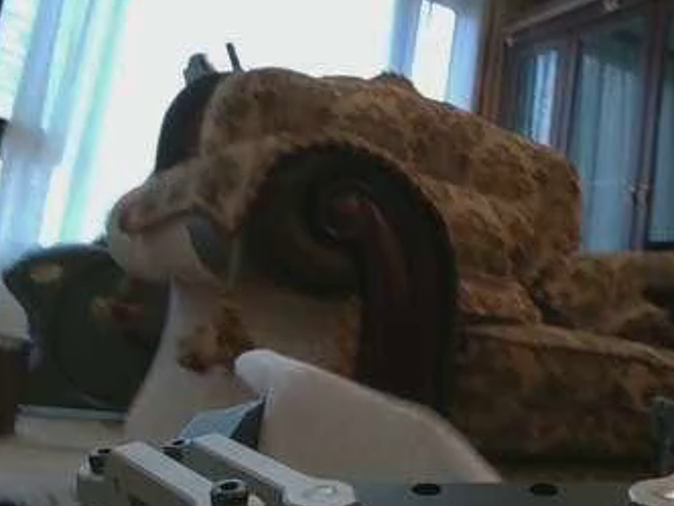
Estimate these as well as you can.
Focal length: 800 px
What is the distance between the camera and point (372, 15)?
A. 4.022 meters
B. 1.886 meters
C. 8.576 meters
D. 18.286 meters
A
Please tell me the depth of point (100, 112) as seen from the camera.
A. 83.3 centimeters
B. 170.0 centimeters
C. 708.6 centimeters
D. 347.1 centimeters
D
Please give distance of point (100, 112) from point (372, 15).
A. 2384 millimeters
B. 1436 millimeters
B
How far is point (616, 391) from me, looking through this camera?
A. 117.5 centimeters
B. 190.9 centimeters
A
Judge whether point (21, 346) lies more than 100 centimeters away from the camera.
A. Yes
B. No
A
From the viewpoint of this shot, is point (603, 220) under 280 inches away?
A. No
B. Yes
B
